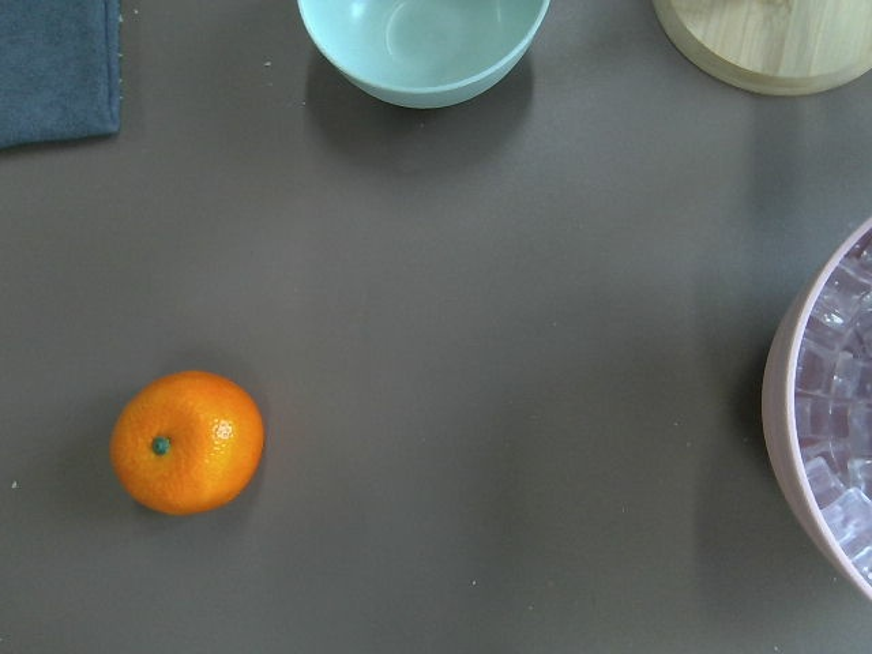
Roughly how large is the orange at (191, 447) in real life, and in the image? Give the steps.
True span ~ 7.0 cm
Opposite edges: (138, 394), (238, 493)
Apparent span = sqrt((238 - 138)**2 + (493 - 394)**2) = 141 px
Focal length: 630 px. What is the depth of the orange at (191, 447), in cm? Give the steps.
Depth = focal length * true span / apparent span = 630 * 7.0 / 141 = 31.3 cm
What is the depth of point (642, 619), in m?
0.325
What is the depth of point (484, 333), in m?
0.355
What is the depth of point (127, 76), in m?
0.397
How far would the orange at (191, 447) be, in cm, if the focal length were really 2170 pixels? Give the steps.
Depth = focal length * true span / apparent span = 2170 * 7.0 / 141 = 107.7 cm
